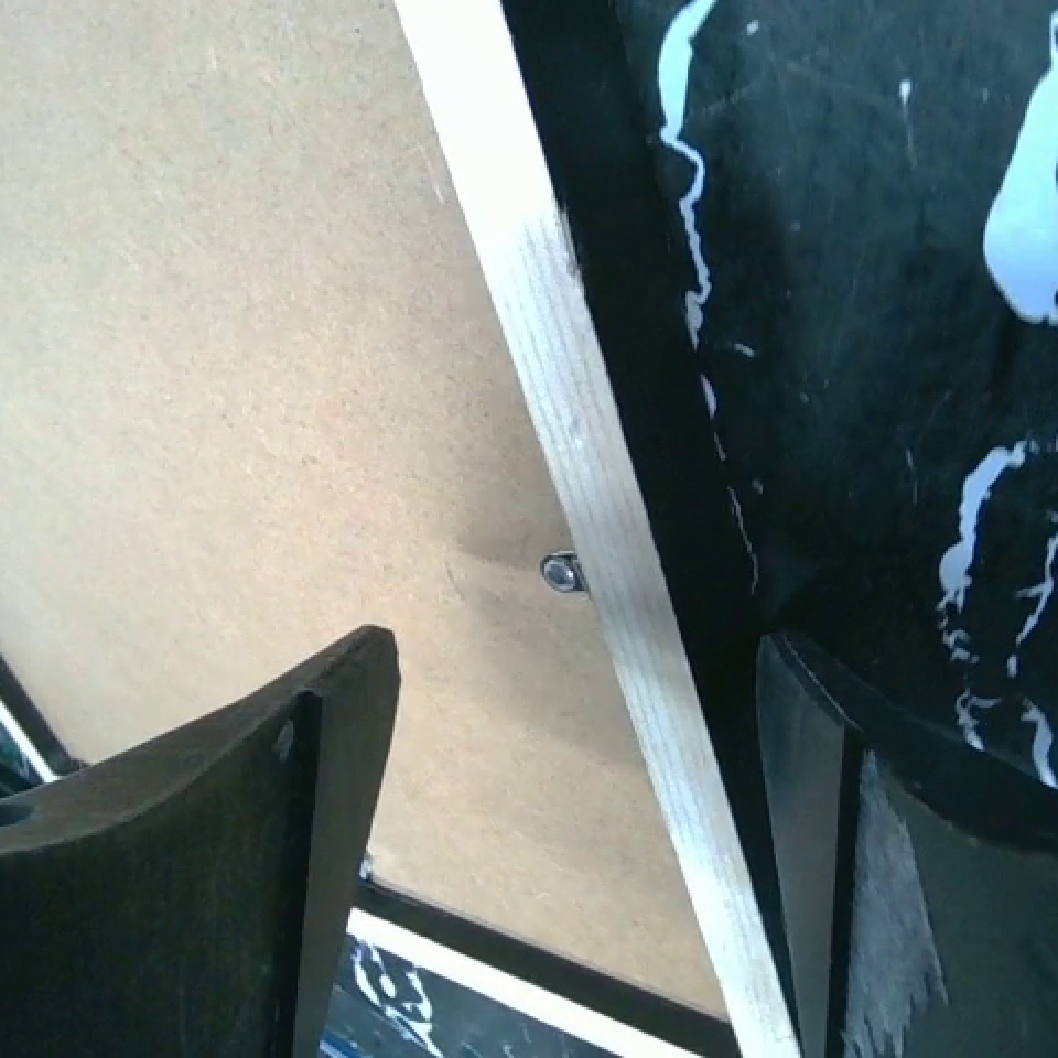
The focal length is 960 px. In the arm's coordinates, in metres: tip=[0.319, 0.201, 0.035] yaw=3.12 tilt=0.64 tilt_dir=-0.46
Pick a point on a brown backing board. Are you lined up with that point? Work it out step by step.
Brown backing board: at (82, 214)
Going straight down, the gripper lands at: (608, 613)
Offset right in the picture: about -0.113 m
Offset up in the picture: about 0.048 m
Picture right, in the arm's axes = (cos(yaw), sin(yaw)) = (cos(3.12), sin(3.12)) = (-1.000, 0.022)
Picture up, in the arm's axes = (-sin(yaw), cos(yaw)) = (-0.022, -1.000)
Move = offset right * picture right + offset up * picture up = -0.113 * (-1.000, 0.022) + 0.048 * (-0.022, -1.000) = (0.112, -0.050) m
Target = tip + move = (0.319, 0.201) + (0.112, -0.050) = (0.431, 0.151) m
Length of the move = sqrt(0.112^2 + (-0.050)^2) = 0.123 m
Lined up (within 0.02 m)? 0.123 >= 0.02, so no
